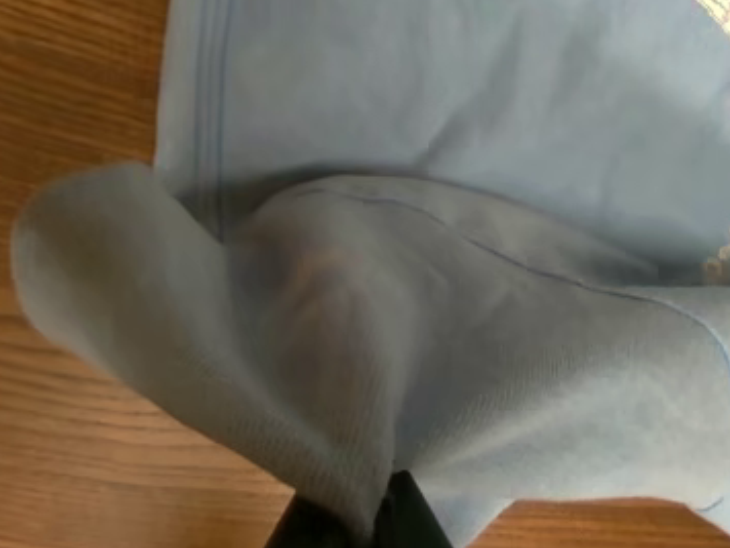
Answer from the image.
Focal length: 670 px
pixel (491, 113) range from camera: 23.7 cm
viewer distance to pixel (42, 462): 27.9 cm
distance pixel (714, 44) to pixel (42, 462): 30.8 cm
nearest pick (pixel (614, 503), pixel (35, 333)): pixel (35, 333)
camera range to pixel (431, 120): 23.6 cm
